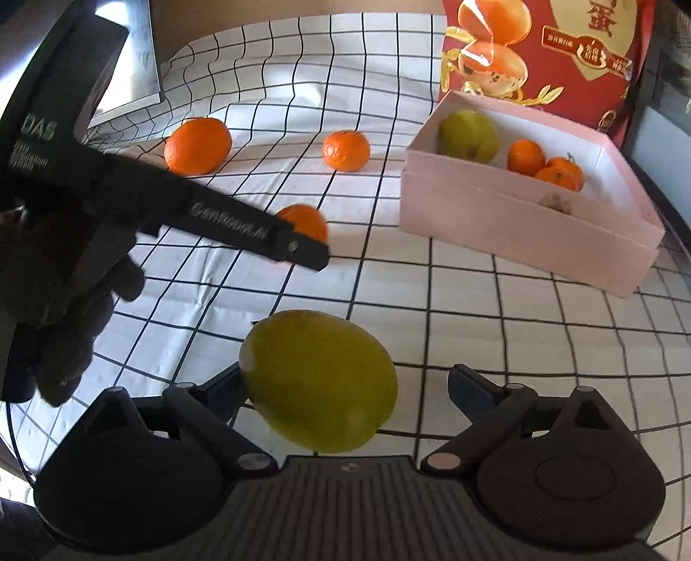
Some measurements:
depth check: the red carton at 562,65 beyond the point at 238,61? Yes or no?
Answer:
No.
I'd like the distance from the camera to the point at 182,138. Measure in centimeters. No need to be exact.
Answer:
About 29 centimeters.
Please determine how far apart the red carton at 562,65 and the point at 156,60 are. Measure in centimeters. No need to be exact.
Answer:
About 49 centimeters.
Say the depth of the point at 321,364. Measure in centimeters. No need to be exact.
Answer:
About 11 centimeters.
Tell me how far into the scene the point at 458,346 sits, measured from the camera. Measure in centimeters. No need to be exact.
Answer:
About 17 centimeters.
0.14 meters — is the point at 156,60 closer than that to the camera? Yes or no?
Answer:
No.
